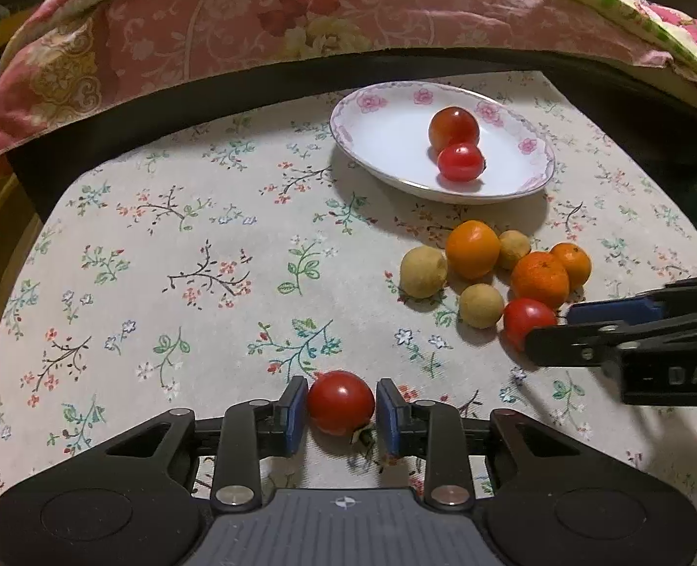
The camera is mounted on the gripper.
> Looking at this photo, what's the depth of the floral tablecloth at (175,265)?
about 21.7 centimeters
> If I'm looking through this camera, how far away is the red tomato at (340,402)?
about 14.1 centimeters
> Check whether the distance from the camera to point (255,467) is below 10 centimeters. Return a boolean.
true
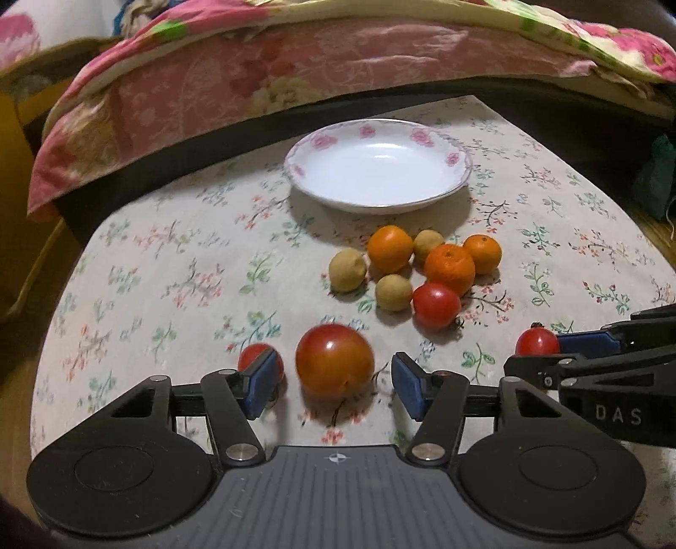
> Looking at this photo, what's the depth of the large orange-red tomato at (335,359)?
about 15.5 centimeters
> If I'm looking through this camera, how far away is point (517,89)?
about 40.4 centimeters
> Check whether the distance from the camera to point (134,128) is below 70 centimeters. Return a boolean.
true
